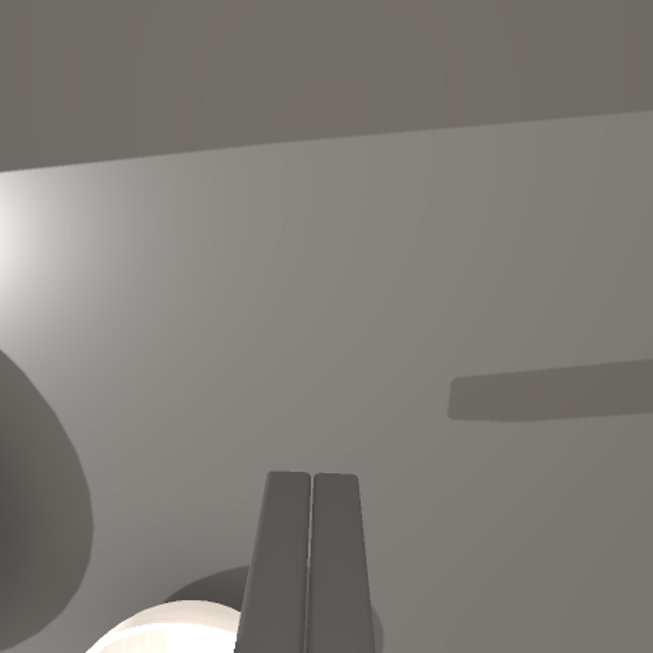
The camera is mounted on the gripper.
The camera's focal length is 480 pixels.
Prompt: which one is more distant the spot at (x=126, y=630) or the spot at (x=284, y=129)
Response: spot at (x=126, y=630)

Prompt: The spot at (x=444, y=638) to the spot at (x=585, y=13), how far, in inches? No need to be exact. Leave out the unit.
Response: 9

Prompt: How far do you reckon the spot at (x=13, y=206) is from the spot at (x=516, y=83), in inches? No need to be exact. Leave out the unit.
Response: 6

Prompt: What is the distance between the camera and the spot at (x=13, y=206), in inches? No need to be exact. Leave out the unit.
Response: 5

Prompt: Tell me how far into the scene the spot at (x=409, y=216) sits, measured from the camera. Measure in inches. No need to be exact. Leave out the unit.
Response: 5

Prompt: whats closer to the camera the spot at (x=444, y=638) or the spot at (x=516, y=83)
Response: spot at (x=516, y=83)

